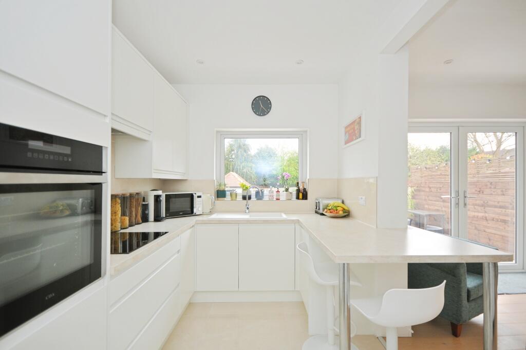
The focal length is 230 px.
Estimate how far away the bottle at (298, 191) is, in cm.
311.9
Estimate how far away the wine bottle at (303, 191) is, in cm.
311.0
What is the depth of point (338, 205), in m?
2.56
